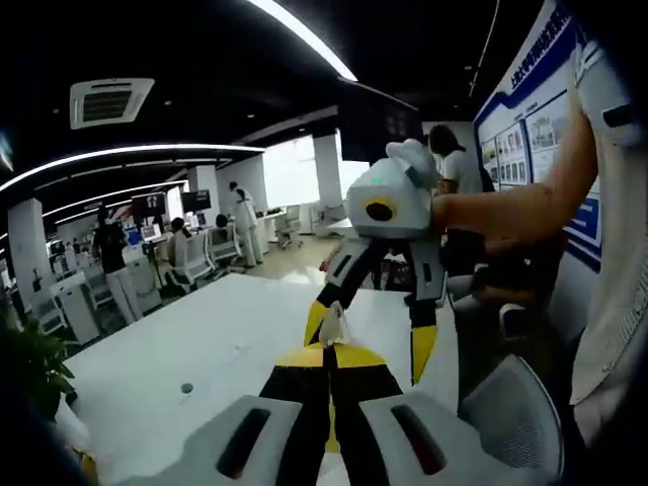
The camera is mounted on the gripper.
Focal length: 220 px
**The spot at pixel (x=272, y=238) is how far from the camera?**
about 518.5 centimetres

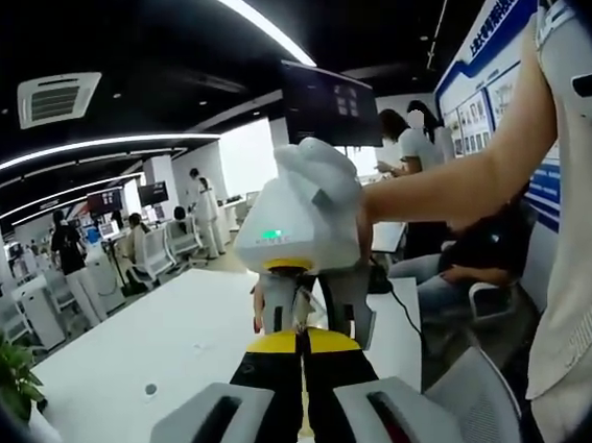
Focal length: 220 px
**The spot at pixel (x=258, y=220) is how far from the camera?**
about 12.0 centimetres

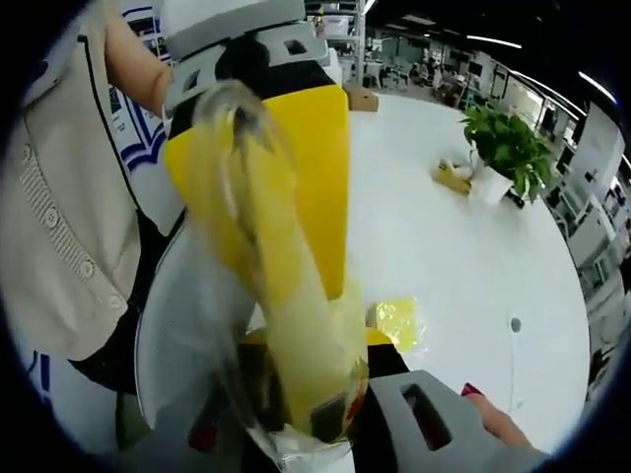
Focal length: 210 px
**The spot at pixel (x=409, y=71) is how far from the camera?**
about 391.6 centimetres

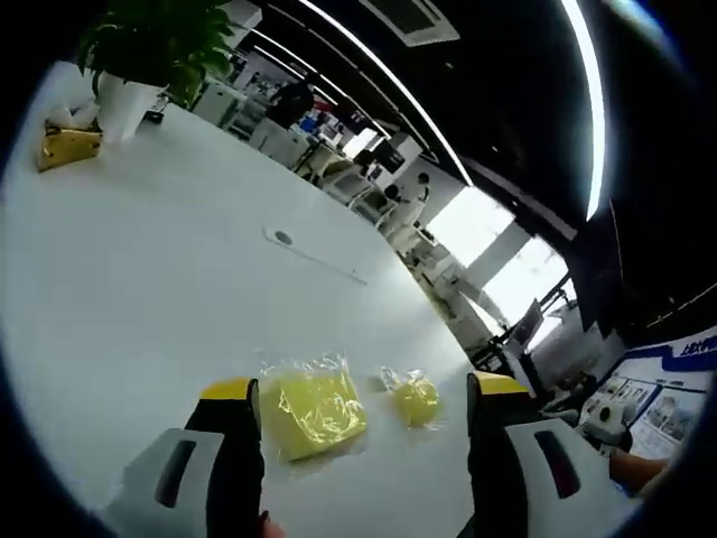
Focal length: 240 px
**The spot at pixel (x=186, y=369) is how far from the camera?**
about 15.0 centimetres

